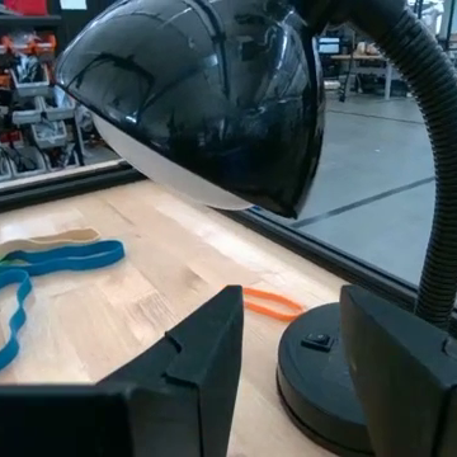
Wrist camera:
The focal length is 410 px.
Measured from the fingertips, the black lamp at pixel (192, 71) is 4 inches away.
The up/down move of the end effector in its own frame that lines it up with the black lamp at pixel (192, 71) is 2 inches up.
